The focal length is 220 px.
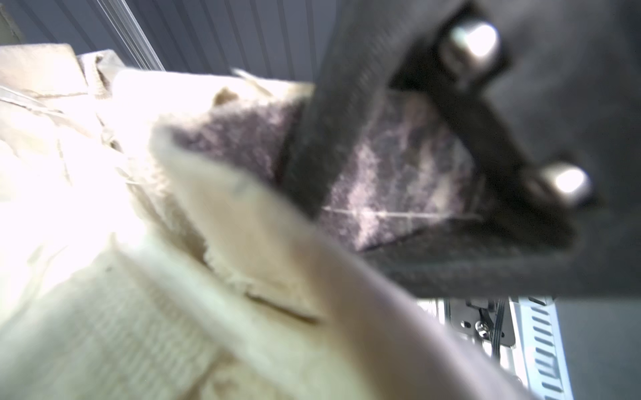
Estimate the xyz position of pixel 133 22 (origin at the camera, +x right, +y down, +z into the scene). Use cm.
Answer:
(-43.0, -38.3, 51.5)

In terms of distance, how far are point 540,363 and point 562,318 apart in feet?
0.212

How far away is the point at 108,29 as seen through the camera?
50.5 cm

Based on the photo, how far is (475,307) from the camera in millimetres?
274

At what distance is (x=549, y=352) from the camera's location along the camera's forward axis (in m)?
0.253

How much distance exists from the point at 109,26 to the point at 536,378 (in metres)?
0.932

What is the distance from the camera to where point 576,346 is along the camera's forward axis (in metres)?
0.255

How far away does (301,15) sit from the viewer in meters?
0.421

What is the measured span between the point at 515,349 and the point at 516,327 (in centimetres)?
2.3

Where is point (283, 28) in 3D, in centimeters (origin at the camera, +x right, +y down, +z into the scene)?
(-7.4, -31.8, 44.5)

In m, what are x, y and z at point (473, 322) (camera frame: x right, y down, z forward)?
(0.182, 0.137, 0.267)

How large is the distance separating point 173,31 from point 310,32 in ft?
1.075

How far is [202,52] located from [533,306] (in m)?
0.751

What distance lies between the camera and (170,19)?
0.491 m

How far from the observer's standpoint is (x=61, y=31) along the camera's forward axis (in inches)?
17.17

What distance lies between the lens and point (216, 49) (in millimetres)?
516

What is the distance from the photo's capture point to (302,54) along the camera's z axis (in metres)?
0.475
